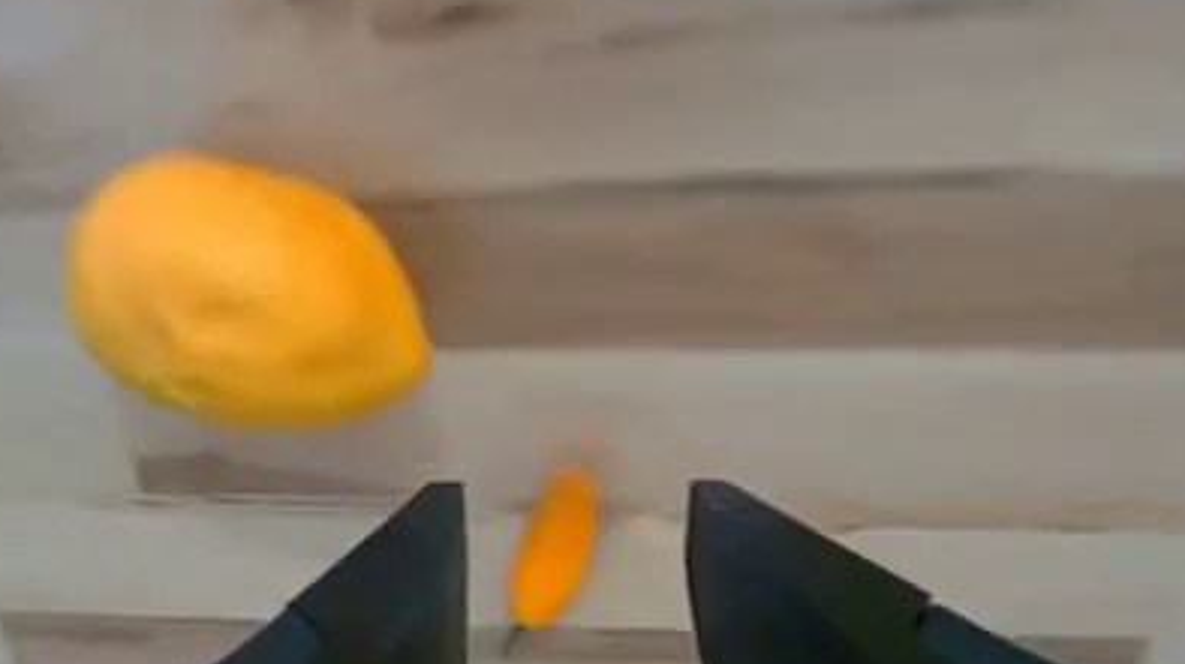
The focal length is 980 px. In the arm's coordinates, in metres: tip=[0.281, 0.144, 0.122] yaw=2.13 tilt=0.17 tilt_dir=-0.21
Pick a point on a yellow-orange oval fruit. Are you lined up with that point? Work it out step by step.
Yellow-orange oval fruit: at (248, 313)
Going straight down, the gripper lands at: (617, 178)
Gap right in the picture ≈ -0.070 m
Gap up in the picture ≈ -0.013 m
Picture right, in the arm's axes = (cos(yaw), sin(yaw)) = (cos(2.13), sin(2.13)) = (-0.531, 0.848)
Picture up, in the arm's axes = (-sin(yaw), cos(yaw)) = (-0.848, -0.531)
Move = gap right × picture right + gap up × picture up = -0.070 × (-0.531, 0.848) + (-0.013) × (-0.848, -0.531) = (0.048, -0.052) m
Goal = tip + move = (0.281, 0.144) + (0.048, -0.052) = (0.329, 0.092) m
Length of the move = √(0.048² + (-0.052)²) = 0.071 m
Lined up (within 0.02 m)? 0.071 ≥ 0.02, so no
